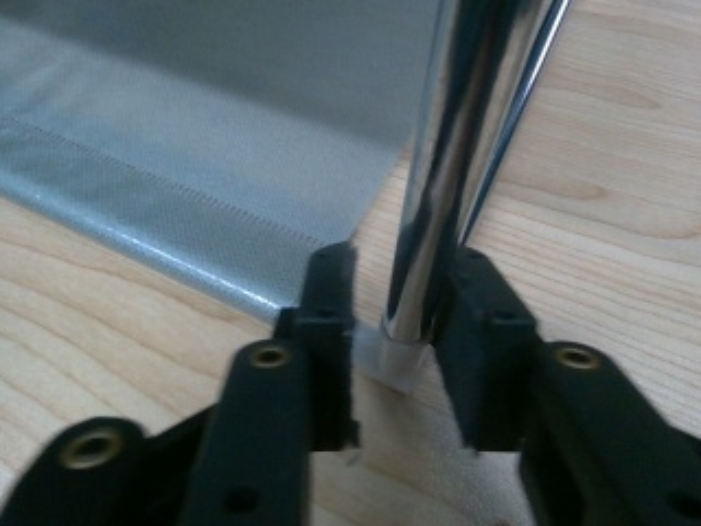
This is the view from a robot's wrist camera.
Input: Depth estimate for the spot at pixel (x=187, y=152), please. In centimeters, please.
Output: 16.5 cm.
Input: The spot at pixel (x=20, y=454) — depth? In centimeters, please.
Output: 11.2 cm.
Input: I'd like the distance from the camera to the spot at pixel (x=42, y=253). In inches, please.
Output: 5.7 in.
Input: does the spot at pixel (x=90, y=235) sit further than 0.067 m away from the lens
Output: Yes.
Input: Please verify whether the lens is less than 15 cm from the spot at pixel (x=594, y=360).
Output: Yes.
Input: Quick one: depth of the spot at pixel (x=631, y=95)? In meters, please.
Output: 0.197 m.
